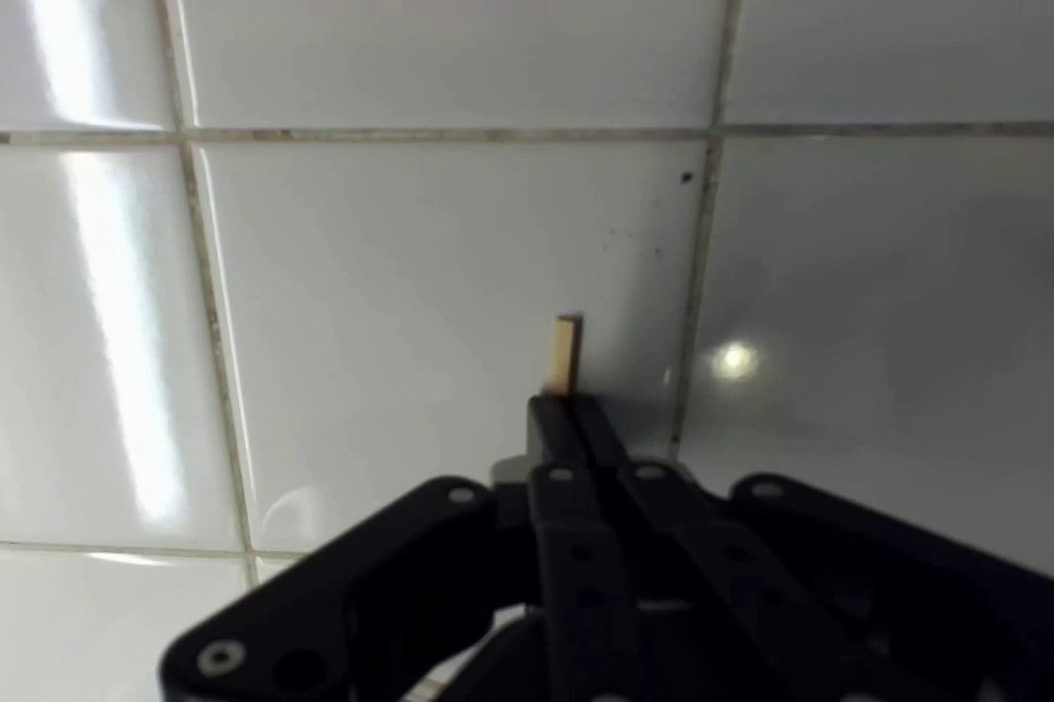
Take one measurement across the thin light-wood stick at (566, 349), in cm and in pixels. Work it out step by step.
True span: about 2.0 cm
Opposite edges: (559, 395), (572, 314)
Span in the image = sqrt((572 - 559)^2 + (395 - 314)^2) = 82 px
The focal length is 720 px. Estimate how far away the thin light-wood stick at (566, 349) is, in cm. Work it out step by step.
Depth = focal length * true span / span in the image = 720 * 2.0 / 82 = 17.6 cm
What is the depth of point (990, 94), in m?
0.14
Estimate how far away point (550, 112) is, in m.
0.15
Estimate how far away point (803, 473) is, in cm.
17.2
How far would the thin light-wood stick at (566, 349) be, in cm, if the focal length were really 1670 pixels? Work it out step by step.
Depth = focal length * true span / span in the image = 1670 * 2.0 / 82 = 40.7 cm
